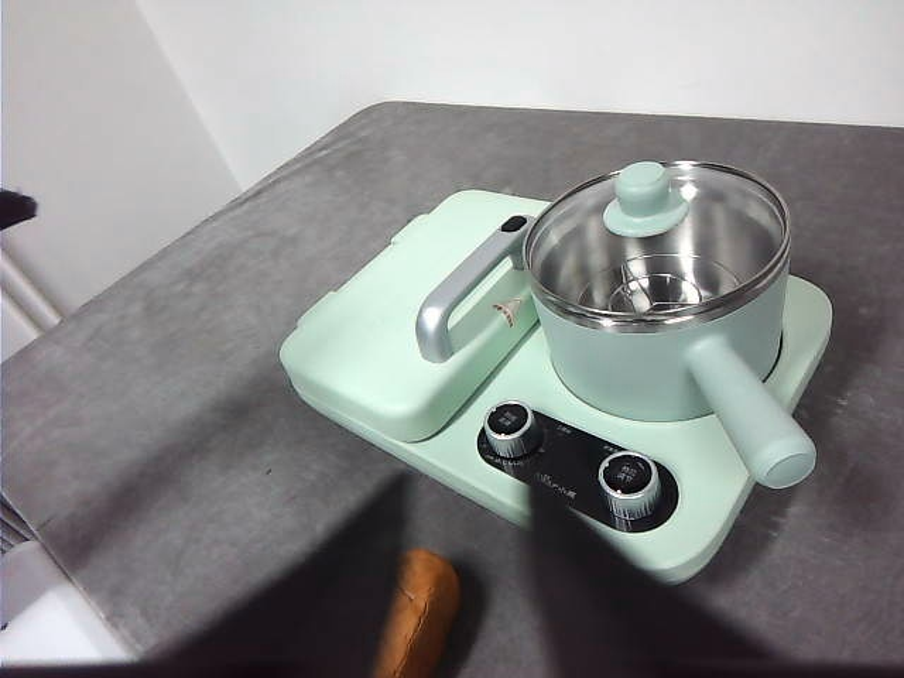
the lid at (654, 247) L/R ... Right
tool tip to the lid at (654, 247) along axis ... 11.8 inches
